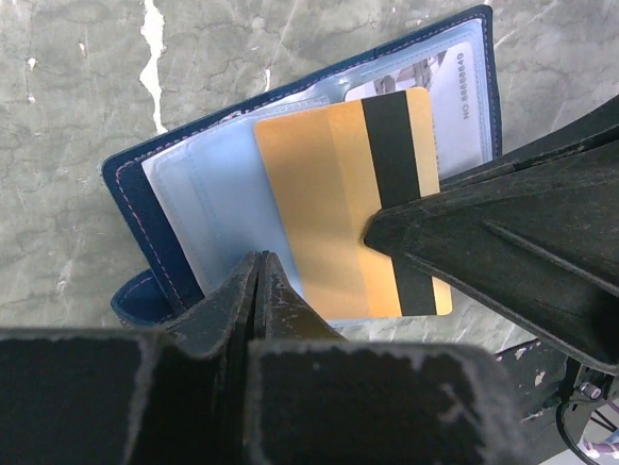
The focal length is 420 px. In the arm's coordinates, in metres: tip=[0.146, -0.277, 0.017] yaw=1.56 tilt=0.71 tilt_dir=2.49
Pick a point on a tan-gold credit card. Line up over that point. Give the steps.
Tan-gold credit card: at (327, 188)
Going straight down, the gripper lands at: (267, 253)
Error right in the picture: about 0.012 m
Error up in the picture: about 0.029 m
Picture right, in the arm's axes = (cos(yaw), sin(yaw)) = (cos(1.56), sin(1.56)) = (0.011, 1.000)
Picture up, in the arm's axes = (-sin(yaw), cos(yaw)) = (-1.000, 0.011)
Move = error right * picture right + error up * picture up = 0.012 * (0.011, 1.000) + 0.029 * (-1.000, 0.011) = (-0.029, 0.012) m
Target = tip + move = (0.146, -0.277) + (-0.029, 0.012) = (0.117, -0.265) m
Length of the move = sqrt((-0.029)^2 + 0.012^2) = 0.031 m
Lined up before the move (within 0.02 m)? 0.031 >= 0.02, so no
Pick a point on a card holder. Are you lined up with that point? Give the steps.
Card holder: at (204, 210)
Going straight down, the gripper lands at: (267, 253)
Error right in the picture: about -0.026 m
Error up in the picture: about 0.023 m
Picture right, in the arm's axes = (cos(yaw), sin(yaw)) = (cos(1.56), sin(1.56)) = (0.011, 1.000)
Picture up, in the arm's axes = (-sin(yaw), cos(yaw)) = (-1.000, 0.011)
Move = error right * picture right + error up * picture up = -0.026 * (0.011, 1.000) + 0.023 * (-1.000, 0.011) = (-0.023, -0.026) m
Target = tip + move = (0.146, -0.277) + (-0.023, -0.026) = (0.123, -0.303) m
Length of the move = sqrt((-0.023)^2 + (-0.026)^2) = 0.035 m
Lined up (within 0.02 m)? 0.035 >= 0.02, so no
